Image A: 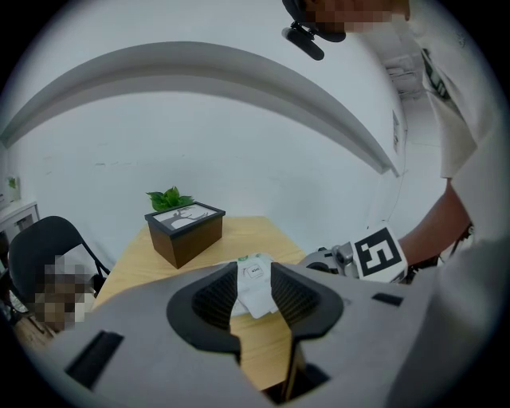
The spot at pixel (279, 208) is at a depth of 73 cm.
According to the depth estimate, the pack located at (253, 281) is 23 cm from the camera.
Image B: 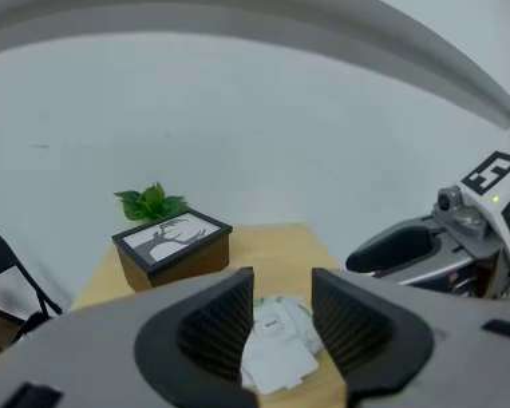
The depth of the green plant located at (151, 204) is 56 cm.
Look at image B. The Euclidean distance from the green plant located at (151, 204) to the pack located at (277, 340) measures 47 cm.
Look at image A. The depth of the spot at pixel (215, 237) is 40 cm.
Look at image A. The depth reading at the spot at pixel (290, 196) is 73 cm.
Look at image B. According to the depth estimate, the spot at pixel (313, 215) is 72 cm from the camera.
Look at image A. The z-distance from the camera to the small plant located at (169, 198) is 44 cm.
